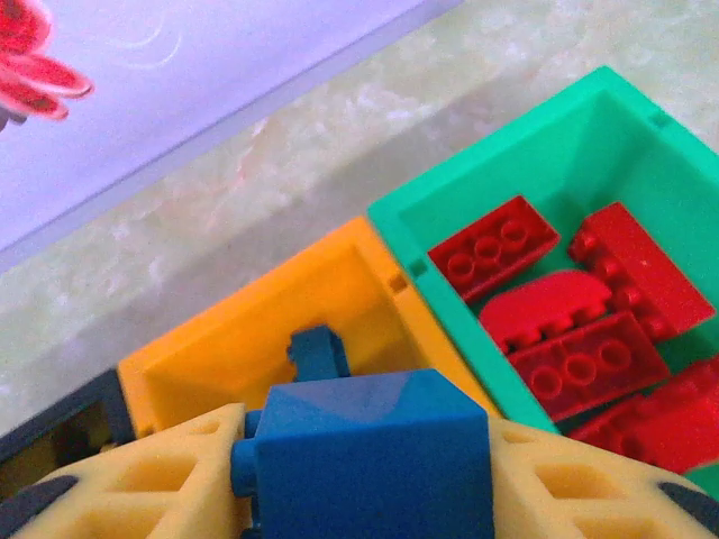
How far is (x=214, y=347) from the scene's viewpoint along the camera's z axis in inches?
7.45

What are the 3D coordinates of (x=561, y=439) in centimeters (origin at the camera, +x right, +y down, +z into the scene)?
(3.5, 3.0, 7.7)

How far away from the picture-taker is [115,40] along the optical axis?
0.264m

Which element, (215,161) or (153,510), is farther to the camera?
(215,161)

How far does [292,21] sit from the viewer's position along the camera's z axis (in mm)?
309

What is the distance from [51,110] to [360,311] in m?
0.237

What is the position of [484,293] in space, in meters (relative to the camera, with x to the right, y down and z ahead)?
(0.063, 0.012, 0.223)

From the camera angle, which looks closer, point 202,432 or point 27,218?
point 202,432

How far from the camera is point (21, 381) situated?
0.917 ft

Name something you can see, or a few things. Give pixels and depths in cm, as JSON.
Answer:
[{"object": "green bin", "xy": [506, 157], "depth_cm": 18.6}, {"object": "blue brick", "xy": [376, 439], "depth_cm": 6.9}]

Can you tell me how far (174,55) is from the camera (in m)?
0.289

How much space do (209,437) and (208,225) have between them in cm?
23.5

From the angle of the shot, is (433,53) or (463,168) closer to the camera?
(463,168)

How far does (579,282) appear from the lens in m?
0.198

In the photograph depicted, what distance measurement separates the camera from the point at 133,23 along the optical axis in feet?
0.857

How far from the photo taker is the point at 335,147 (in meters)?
0.294

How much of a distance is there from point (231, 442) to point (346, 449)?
0.071 feet

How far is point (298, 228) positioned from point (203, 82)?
0.443 feet
